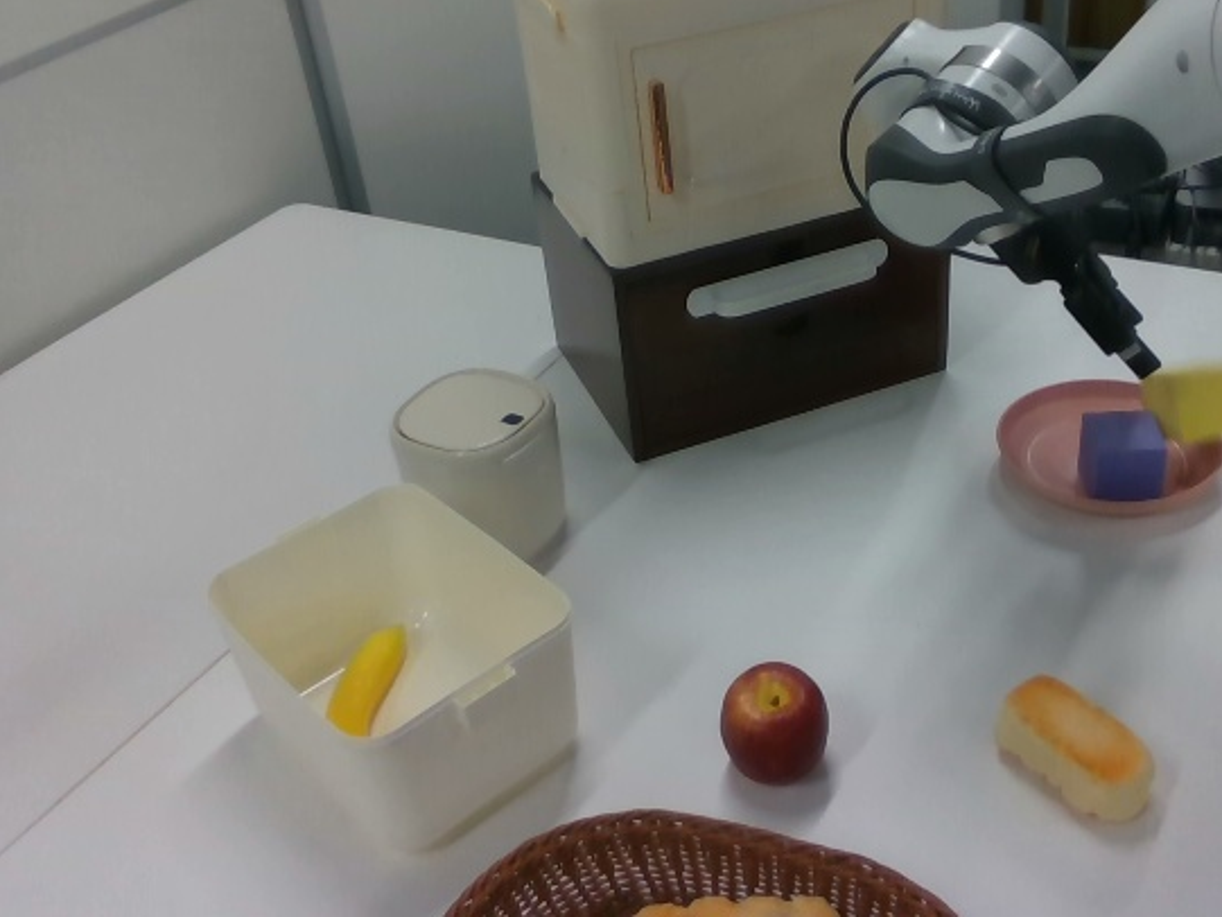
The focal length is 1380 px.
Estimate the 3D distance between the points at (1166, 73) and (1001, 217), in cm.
16.8
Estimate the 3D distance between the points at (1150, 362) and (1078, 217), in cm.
13.2
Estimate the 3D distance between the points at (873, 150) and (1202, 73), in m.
0.266
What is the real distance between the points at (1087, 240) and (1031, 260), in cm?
4.8
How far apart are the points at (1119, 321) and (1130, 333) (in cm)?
1.4
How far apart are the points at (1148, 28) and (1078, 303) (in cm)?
32.2
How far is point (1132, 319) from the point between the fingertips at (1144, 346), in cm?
4.3
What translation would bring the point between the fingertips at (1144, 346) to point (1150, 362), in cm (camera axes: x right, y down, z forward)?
-1.3, 1.4, -5.5
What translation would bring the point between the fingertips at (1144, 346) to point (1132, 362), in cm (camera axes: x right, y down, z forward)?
-2.7, 1.4, -5.3
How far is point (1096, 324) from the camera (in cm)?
109.6
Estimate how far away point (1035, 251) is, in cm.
111.1
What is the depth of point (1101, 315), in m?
1.092
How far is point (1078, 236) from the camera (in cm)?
110.9
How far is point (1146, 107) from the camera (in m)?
0.807
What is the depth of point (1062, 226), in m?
1.104
